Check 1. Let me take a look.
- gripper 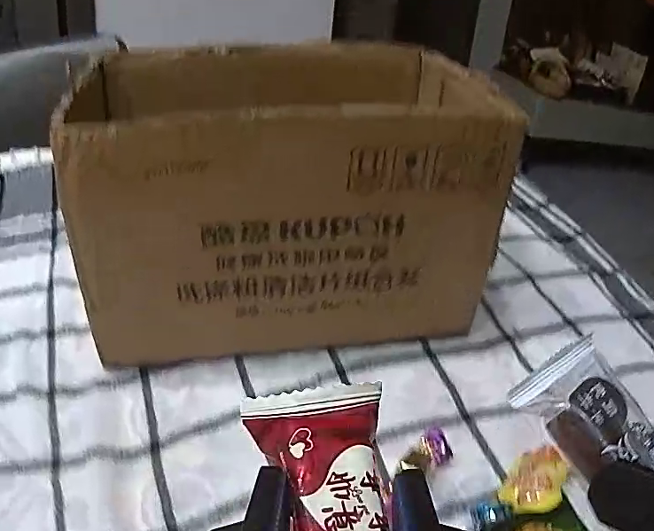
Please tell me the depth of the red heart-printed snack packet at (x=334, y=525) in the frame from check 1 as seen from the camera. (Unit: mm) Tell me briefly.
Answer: I'd estimate 105 mm.
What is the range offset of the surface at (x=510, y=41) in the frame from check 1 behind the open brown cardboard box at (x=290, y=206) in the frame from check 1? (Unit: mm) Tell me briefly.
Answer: 2052 mm farther.
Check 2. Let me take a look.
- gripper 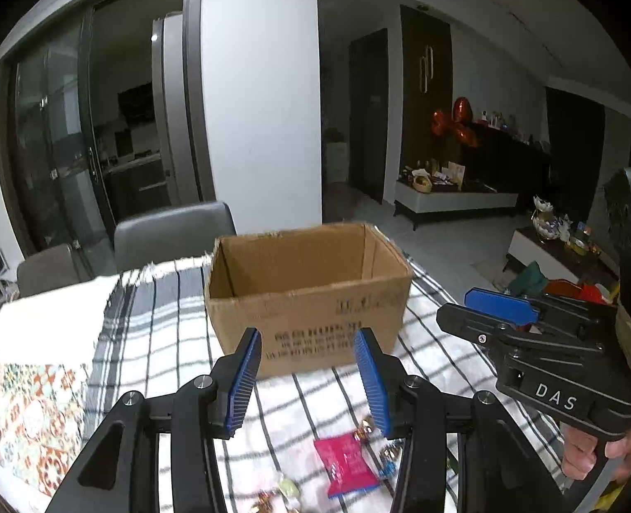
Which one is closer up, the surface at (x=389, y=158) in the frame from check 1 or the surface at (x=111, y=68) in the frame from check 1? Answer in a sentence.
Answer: The surface at (x=389, y=158) in the frame from check 1 is closer.
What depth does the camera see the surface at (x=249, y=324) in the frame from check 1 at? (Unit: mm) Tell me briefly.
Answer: Somewhere near 301 mm.
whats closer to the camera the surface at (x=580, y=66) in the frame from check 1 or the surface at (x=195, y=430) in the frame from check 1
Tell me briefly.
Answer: That's the surface at (x=195, y=430) in the frame from check 1.
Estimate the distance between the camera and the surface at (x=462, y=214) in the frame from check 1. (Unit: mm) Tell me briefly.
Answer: Roughly 284 mm from the viewpoint.
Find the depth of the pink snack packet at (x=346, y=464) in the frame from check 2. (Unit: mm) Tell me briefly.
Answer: 202 mm, roughly.
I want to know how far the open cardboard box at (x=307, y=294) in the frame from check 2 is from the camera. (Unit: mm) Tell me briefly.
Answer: Maybe 249 mm.
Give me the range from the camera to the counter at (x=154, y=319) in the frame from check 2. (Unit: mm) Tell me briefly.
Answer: 409 mm.
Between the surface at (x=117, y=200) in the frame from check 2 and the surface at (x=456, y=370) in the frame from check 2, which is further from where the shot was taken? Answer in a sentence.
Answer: The surface at (x=117, y=200) in the frame from check 2 lies farther out.
